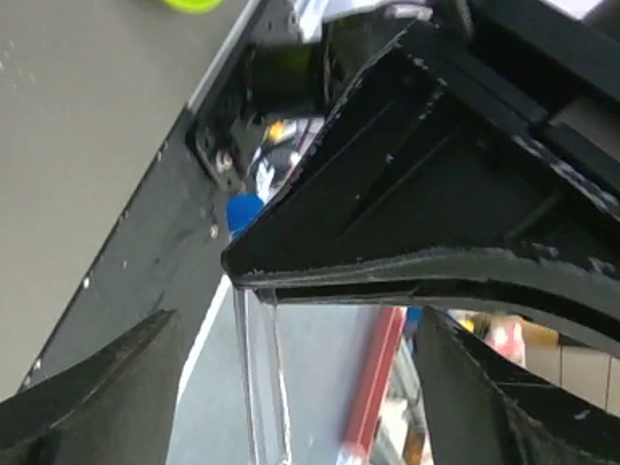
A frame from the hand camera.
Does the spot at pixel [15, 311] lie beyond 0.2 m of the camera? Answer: yes
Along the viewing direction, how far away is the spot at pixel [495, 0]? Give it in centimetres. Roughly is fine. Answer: About 15 cm.
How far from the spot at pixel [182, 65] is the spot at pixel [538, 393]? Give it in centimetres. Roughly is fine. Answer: That's roughly 39 cm.
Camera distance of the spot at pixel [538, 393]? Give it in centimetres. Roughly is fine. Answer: Maybe 9 cm.
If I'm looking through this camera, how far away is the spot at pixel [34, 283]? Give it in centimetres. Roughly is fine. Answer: 32 cm or so.
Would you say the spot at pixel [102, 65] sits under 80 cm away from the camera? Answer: yes
